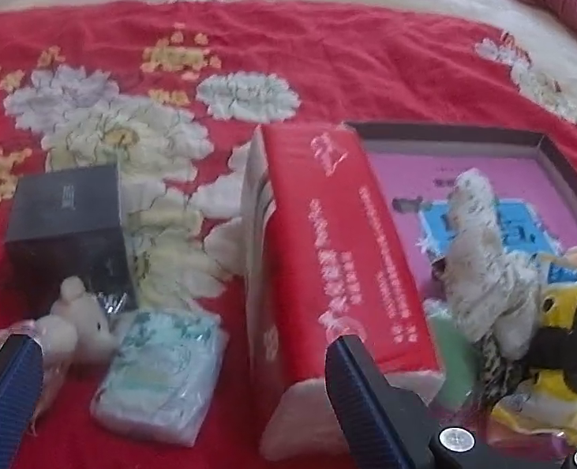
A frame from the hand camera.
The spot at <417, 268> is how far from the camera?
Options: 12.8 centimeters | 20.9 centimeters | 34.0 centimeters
34.0 centimeters
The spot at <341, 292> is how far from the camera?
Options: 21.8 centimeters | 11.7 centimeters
21.8 centimeters
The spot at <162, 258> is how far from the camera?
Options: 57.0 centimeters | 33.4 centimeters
33.4 centimeters
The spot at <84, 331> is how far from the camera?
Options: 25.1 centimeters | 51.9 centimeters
25.1 centimeters
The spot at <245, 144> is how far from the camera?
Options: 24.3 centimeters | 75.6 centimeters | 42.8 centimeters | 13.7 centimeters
42.8 centimeters
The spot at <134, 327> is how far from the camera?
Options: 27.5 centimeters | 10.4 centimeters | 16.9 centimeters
27.5 centimeters
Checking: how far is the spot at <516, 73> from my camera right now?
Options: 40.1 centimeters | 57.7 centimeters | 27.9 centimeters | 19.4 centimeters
57.7 centimeters
